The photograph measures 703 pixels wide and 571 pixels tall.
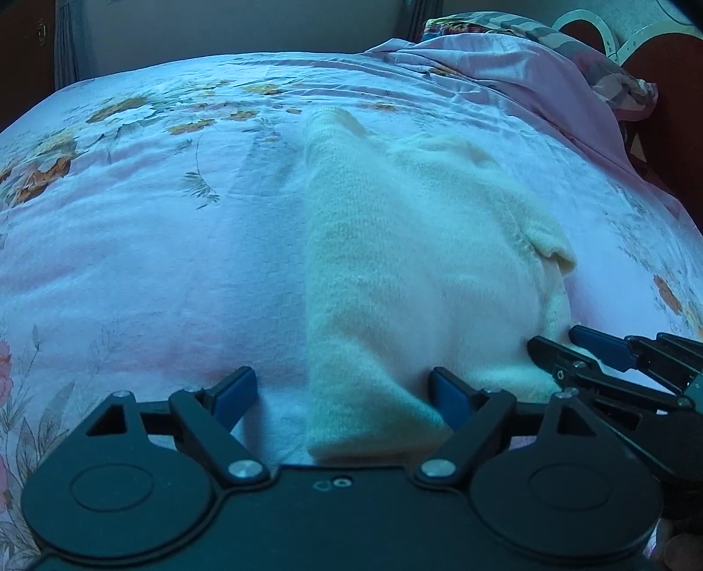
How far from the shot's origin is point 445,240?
19.2 cm

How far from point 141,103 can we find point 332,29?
1.44m

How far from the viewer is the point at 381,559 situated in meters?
0.04

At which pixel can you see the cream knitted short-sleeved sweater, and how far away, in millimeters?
[418, 272], 169 millimeters

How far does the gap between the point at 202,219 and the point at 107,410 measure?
0.545ft

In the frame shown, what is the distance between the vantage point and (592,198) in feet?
1.18

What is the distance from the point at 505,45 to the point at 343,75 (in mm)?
430

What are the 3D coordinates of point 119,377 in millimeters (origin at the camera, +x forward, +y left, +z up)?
(124, 105, -38)

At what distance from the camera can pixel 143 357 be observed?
0.14 meters

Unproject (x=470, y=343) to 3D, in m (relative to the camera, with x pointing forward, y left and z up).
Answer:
(0.162, -0.067, -0.024)

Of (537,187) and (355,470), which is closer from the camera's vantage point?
(355,470)

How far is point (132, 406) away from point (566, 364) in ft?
0.62

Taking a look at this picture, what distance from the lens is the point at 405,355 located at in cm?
14.5

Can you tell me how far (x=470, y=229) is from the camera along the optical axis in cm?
20.3

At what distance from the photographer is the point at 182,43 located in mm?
1155

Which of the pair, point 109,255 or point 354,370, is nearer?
point 354,370

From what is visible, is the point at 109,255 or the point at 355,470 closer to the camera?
the point at 355,470

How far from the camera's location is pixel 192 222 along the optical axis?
0.21 metres
